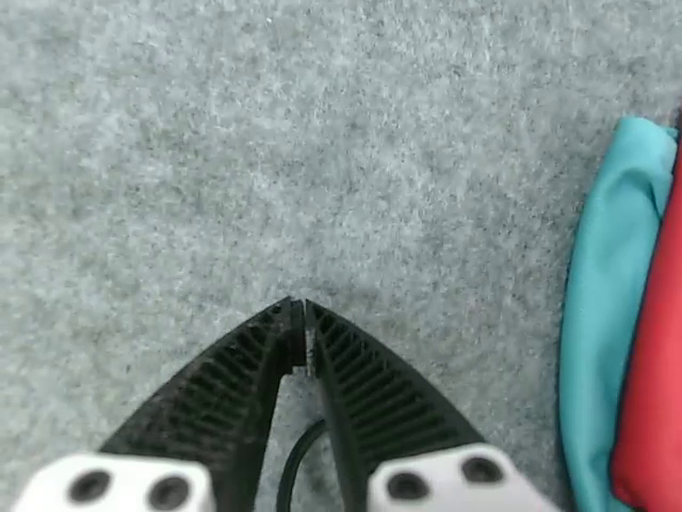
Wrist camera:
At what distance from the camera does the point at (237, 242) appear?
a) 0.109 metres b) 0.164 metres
b
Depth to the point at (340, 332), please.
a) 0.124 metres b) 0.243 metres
a
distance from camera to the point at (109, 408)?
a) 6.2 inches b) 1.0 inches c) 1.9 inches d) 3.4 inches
a
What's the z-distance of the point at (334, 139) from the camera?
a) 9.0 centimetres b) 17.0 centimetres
b
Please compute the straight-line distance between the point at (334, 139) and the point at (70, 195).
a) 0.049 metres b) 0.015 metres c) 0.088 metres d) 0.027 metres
c
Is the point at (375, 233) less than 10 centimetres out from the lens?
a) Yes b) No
b
